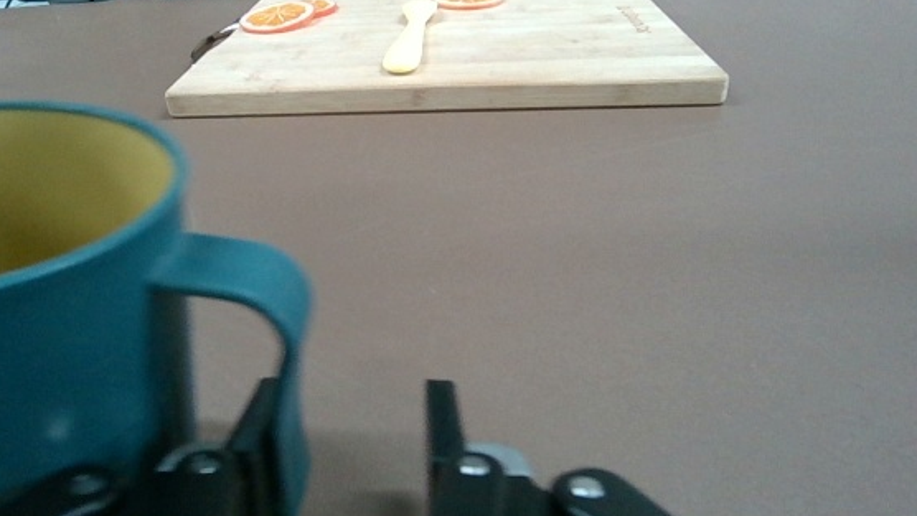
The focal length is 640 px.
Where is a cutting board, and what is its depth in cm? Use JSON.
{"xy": [564, 43], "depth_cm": 41.6}
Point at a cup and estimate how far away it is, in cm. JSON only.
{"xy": [25, 360], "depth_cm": 9.7}
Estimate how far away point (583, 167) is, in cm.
30.9
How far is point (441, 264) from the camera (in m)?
0.250
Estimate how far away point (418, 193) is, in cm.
29.7
